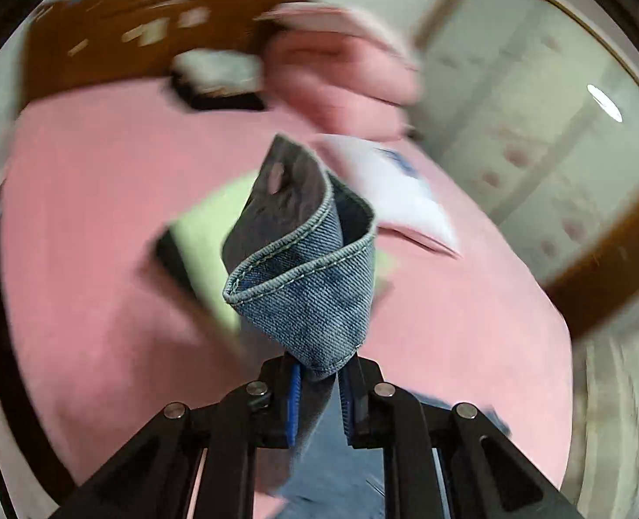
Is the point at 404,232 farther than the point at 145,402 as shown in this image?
Yes

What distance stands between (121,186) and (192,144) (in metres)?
0.24

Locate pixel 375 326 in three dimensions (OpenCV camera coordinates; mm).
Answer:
(105, 124, 484)

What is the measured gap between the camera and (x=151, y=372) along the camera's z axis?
0.28 meters

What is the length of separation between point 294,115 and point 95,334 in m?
0.95

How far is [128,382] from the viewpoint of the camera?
0.826ft

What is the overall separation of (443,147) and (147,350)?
7.174 feet

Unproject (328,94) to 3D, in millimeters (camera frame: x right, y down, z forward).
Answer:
(34, -580, 818)

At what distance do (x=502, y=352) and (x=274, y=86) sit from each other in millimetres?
1218

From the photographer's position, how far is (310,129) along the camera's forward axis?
0.91 meters

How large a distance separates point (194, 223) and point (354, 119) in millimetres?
775

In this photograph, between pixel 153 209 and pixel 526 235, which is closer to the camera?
pixel 153 209

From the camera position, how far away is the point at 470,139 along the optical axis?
1.66 meters

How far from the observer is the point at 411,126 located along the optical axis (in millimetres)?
1919

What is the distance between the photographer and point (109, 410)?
0.21 m

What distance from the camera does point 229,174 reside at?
0.58 m

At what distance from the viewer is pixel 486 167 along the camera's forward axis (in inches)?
65.15

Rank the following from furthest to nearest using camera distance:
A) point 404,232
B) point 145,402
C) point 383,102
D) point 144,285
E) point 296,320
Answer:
point 383,102, point 404,232, point 144,285, point 145,402, point 296,320

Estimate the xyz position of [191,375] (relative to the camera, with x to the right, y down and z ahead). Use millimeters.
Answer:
(-168, 152, 300)

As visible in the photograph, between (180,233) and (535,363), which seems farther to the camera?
(535,363)

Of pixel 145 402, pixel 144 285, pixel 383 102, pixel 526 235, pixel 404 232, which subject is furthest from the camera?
pixel 526 235

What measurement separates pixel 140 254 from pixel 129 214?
0.10 m

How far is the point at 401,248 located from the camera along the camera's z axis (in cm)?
66.1
